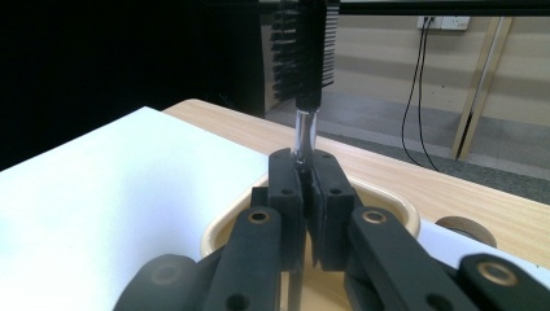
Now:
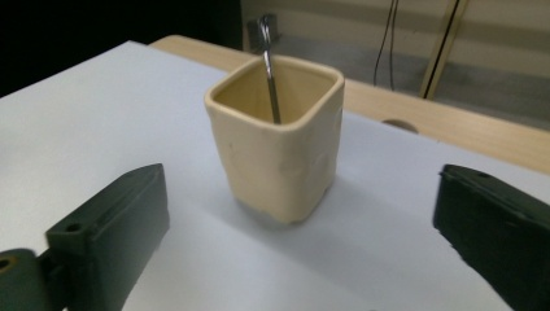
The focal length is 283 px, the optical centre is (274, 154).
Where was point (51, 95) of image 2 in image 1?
[50, 169]
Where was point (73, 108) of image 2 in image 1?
[68, 187]
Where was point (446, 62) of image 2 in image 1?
[481, 117]
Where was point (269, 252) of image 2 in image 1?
out of view
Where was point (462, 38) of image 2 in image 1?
[496, 93]
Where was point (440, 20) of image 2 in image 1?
[470, 75]
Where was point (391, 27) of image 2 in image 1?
[418, 82]
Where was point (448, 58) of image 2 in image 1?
[482, 114]
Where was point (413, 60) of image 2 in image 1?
[442, 114]
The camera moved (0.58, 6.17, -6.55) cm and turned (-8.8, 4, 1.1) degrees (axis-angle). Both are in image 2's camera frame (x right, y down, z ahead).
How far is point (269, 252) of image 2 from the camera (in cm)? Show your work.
Same point in image 1: out of view, so can't triangulate
Estimated depth ≈ 22.7 cm
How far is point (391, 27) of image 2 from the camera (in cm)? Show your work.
Same point in image 1: (418, 82)
Lens distortion: small
Corrected for the turn = (418, 82) rotated by (8.8, -4, -1.1) degrees = (399, 34)
Shift in x = 399 − 391 = 8 px, too small to triangulate
Estimated depth ≈ 127.2 cm
